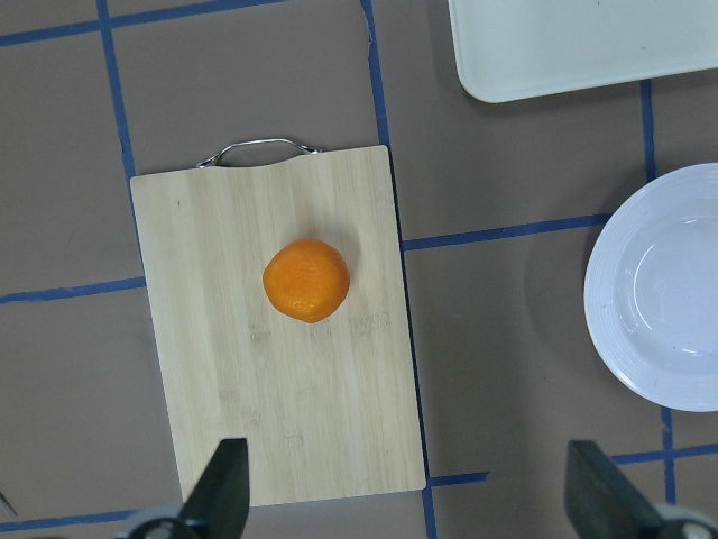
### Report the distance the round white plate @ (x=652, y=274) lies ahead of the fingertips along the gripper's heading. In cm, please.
32.9

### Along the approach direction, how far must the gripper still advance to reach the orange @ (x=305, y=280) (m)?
0.273

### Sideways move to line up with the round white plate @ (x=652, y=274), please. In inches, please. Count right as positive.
10.2

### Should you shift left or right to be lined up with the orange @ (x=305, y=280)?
left

